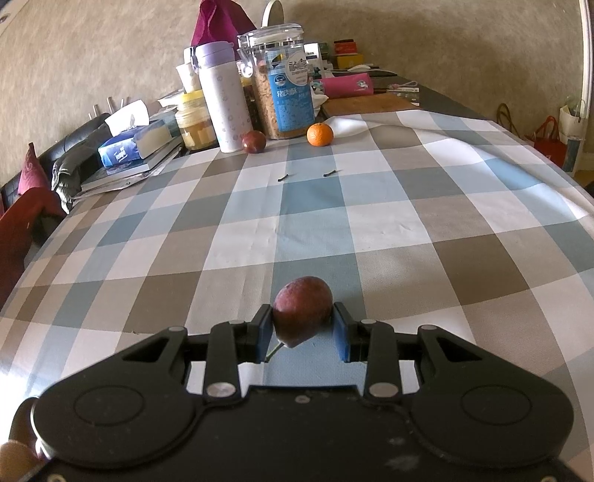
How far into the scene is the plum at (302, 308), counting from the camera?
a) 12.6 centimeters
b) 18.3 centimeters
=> a
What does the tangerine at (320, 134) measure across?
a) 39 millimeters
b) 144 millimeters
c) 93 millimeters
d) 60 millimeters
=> a
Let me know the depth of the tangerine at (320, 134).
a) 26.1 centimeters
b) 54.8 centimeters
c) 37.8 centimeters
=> c
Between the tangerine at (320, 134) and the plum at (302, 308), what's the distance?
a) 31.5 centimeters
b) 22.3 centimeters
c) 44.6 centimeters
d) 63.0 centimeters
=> a
